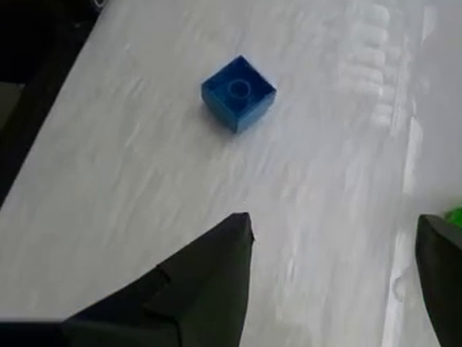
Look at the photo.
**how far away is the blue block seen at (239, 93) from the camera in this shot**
10.2in

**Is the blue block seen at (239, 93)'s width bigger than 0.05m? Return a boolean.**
false

